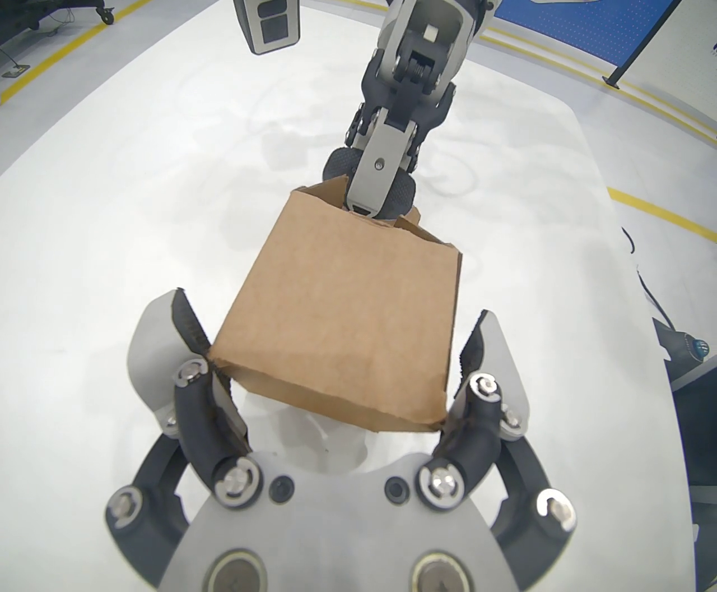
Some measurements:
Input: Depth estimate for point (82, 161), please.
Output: 202 mm
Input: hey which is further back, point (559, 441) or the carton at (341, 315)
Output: point (559, 441)
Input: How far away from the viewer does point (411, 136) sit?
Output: 138 mm
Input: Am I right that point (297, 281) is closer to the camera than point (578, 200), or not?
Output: yes
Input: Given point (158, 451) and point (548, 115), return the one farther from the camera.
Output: point (548, 115)
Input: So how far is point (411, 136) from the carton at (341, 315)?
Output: 106 mm
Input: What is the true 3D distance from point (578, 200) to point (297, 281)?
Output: 373 mm
